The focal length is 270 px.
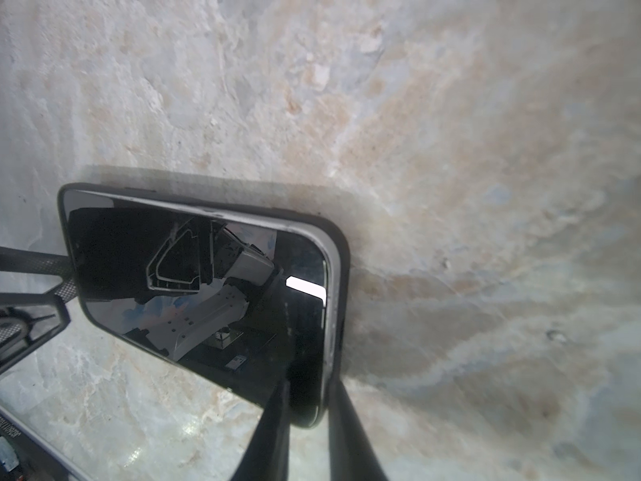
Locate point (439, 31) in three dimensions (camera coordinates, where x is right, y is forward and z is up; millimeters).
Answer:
(30, 71, 50)

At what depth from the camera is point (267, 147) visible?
0.313ft

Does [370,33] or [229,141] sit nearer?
[370,33]

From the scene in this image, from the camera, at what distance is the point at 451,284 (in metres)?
0.08

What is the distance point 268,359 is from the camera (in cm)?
10.2

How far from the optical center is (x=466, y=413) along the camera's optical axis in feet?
0.30

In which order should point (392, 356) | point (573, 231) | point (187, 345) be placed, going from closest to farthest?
1. point (573, 231)
2. point (392, 356)
3. point (187, 345)

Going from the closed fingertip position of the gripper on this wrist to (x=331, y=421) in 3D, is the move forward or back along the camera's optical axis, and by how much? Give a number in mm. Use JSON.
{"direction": "back", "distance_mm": 17}

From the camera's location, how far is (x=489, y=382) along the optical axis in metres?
0.09

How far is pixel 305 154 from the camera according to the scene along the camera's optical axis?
9.1 cm

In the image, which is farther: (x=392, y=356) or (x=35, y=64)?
(x=35, y=64)

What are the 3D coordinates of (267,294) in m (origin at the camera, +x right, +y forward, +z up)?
(-0.019, 0.096, -0.018)

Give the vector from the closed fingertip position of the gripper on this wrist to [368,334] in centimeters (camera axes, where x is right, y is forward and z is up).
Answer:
(2.2, 0.4, 1.9)

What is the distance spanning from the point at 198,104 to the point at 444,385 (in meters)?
0.13

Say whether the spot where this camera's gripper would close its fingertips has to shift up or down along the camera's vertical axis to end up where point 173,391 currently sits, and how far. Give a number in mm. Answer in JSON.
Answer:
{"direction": "down", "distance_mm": 31}

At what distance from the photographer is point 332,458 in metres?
0.09

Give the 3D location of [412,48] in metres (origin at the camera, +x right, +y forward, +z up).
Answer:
(0.025, 0.074, 0.048)

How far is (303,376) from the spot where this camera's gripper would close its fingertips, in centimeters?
0.6

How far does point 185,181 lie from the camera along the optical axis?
0.11 meters

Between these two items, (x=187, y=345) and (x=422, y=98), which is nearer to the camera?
(x=422, y=98)

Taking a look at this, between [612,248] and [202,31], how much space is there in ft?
0.45

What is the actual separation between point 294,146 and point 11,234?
0.23m

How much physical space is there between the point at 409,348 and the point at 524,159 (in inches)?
2.45

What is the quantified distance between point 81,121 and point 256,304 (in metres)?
0.12

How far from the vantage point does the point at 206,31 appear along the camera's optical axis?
93 mm

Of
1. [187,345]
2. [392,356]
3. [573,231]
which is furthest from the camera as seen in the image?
[187,345]

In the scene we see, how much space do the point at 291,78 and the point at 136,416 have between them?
21.4cm
